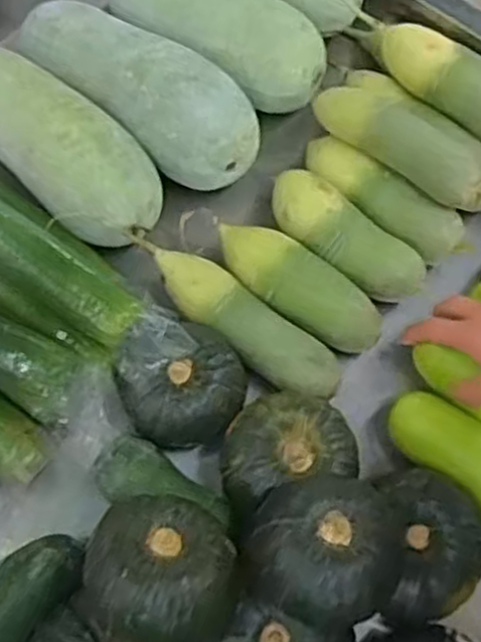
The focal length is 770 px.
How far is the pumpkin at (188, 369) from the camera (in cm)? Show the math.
Endpoints: (163, 309), (163, 448)
True size ≈ 11.5 cm
Size in the image = 448 - 309 = 139 px
Distance from the camera = focal length · true size / size in the image = 770 · 11.5 / 139 = 63.7 cm
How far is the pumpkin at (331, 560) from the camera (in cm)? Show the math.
Endpoints: (241, 552), (402, 551)
True size ≈ 11.4 cm
Size in the image = √((402 - 241)² + (552 - 551)²) = 161 px
Distance from the camera = focal length · true size / size in the image = 770 · 11.4 / 161 = 54.5 cm
